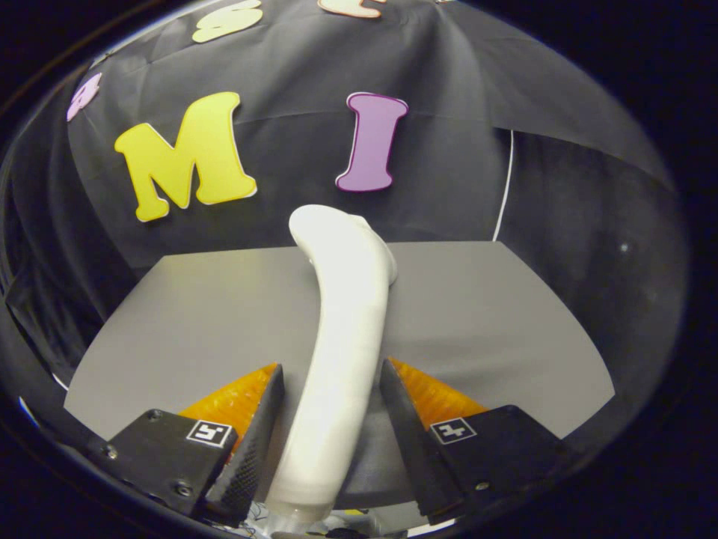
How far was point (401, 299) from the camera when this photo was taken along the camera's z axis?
0.20 m

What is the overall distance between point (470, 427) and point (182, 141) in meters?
0.65

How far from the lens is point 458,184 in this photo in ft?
1.72

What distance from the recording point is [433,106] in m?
0.41

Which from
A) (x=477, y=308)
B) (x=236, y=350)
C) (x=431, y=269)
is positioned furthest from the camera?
(x=431, y=269)

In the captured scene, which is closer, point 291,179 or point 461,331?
point 461,331

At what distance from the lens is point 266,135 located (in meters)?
0.41

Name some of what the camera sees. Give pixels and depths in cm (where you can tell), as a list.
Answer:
- garment steamer (339, 352)
- thin white cord (506, 187)
- grey table (492, 321): 16.7 cm

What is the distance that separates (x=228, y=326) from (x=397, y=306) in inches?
5.40

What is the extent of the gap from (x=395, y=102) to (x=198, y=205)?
534mm

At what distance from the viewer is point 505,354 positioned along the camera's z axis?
136 millimetres

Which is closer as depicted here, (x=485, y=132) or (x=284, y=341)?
(x=284, y=341)

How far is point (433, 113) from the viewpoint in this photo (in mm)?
418

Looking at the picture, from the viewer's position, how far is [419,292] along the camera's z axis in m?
0.20

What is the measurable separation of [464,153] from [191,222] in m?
0.69

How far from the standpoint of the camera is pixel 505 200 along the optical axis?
20.54 inches

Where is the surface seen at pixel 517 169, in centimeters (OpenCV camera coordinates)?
(40.2, -28.0, 44.5)

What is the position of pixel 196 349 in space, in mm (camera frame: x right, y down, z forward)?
(-122, 70, 143)
